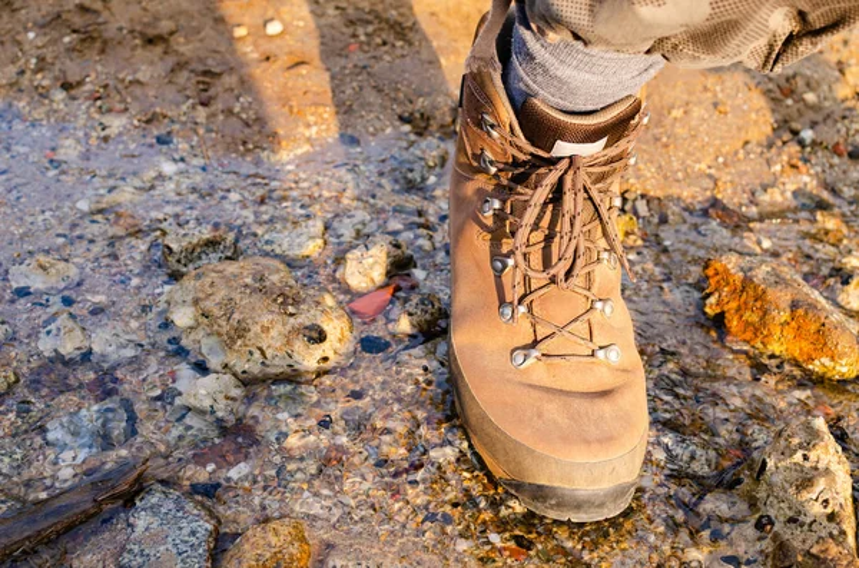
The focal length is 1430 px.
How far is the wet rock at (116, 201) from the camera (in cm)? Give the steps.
Edge pixels: (89, 208), (144, 192)
Real size ≈ 4.0 cm
Size in the image = sqrt((144 - 89)^2 + (208 - 192)^2) = 57 px
Depth = focal length * real size / size in the image = 1430 * 4.0 / 57 = 100.4 cm
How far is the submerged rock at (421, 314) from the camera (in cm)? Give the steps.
Edge pixels: (395, 320), (447, 320)
Real size ≈ 3.2 cm
Size in the image = 447 - 395 = 52 px
Depth = focal length * real size / size in the image = 1430 * 3.2 / 52 = 88.0 cm
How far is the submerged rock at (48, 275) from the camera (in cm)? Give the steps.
Edge pixels: (8, 272), (79, 274)
Real size ≈ 4.5 cm
Size in the image = sqrt((79 - 8)^2 + (274 - 272)^2) = 71 px
Depth = focal length * real size / size in the image = 1430 * 4.5 / 71 = 90.6 cm
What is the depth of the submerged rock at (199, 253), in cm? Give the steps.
Edge pixels: (161, 260), (235, 234)
Real size ≈ 5.1 cm
Size in the image = sqrt((235 - 161)^2 + (260 - 234)^2) = 78 px
Depth = focal length * real size / size in the image = 1430 * 5.1 / 78 = 93.5 cm
